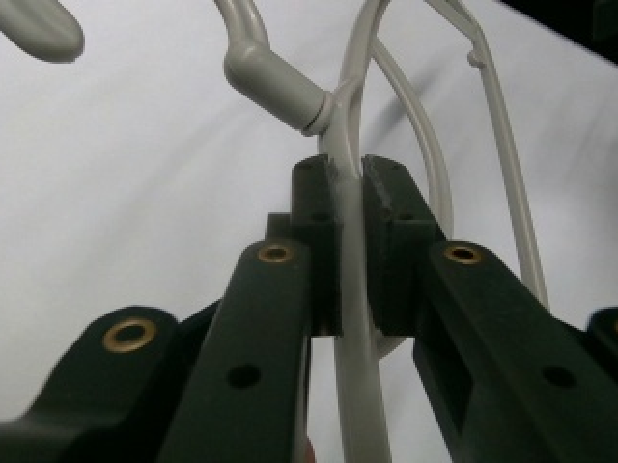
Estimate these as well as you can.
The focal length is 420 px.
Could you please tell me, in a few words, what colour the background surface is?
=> White or pale grey
the depth at the grey rod @ column 348, row 290?
=> 3.6 inches
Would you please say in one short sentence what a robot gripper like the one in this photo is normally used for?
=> It is normally used for grasping and holding objects.
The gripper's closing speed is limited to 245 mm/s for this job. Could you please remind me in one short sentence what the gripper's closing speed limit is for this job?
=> The gripper's closing speed limit is 245 mm/s.
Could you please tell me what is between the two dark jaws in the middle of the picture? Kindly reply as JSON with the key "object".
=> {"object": "pale grey rod"}
